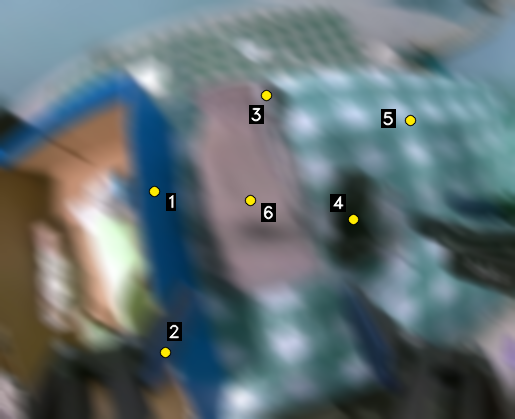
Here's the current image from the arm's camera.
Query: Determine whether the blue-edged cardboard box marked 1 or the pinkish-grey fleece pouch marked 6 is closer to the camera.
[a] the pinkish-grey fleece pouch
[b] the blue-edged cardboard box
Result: b
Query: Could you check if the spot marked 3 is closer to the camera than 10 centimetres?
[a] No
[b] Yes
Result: a
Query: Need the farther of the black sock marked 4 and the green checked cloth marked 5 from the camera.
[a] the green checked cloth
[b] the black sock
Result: a
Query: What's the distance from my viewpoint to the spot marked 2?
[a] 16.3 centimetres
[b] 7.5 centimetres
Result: b
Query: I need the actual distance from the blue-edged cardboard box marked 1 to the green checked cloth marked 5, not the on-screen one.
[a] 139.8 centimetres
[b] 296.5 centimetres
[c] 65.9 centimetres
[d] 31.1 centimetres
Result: d
